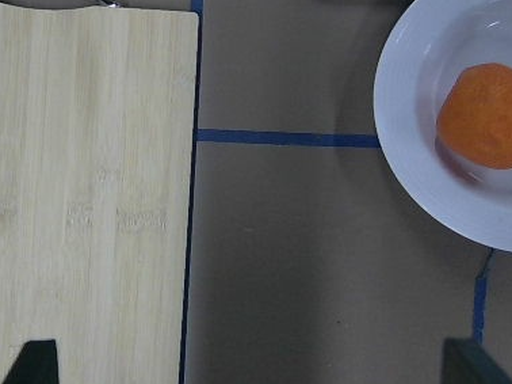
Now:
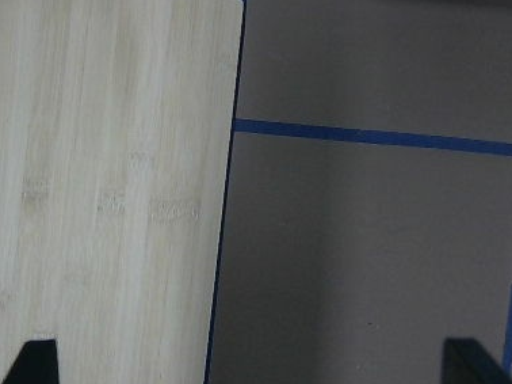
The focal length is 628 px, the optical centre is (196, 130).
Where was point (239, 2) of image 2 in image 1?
[194, 15]
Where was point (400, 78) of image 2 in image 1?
[354, 81]
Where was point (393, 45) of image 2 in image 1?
[346, 50]
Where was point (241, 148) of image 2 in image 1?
[204, 157]
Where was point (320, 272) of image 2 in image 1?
[287, 274]
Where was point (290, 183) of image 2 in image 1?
[253, 189]
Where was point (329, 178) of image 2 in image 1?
[291, 182]
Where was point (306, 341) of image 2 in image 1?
[277, 343]
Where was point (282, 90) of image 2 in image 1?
[241, 99]
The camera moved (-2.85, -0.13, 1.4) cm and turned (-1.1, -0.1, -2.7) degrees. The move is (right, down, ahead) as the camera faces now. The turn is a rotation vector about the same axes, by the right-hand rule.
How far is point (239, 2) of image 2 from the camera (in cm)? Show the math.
In image 1: (194, 15)
Lens distortion: small
With the camera's turn undone = (194, 15) rotated by (1.1, 0.1, 2.7) degrees = (201, 3)
Parallax in x = 201 - 239 = -38 px
Pixels from centre = 201 - 196 = 5 px
Depth = (focal length * move right - pixels from centre * move ahead) / parallax = (628 * (-2.85) - 5 * 1.4) / (-38) = (-1789.8 - 7) / (-38) = -1796.8 / (-38) = 47.3 cm
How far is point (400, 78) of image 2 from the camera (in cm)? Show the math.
In image 1: (354, 81)
Lens distortion: small
With the camera's turn undone = (354, 81) rotated by (1.1, 0.1, 2.7) degrees = (358, 76)
Parallax in x = 358 - 400 = -42 px
Pixels from centre = 358 - 196 = 162 px
Depth = (focal length * move right - pixels from centre * move ahead) / parallax = (628 * (-2.85) - 162 * 1.4) / (-42) = (-1789.8 - 226.8) / (-42) = -2016.6 / (-42) = 48.0 cm
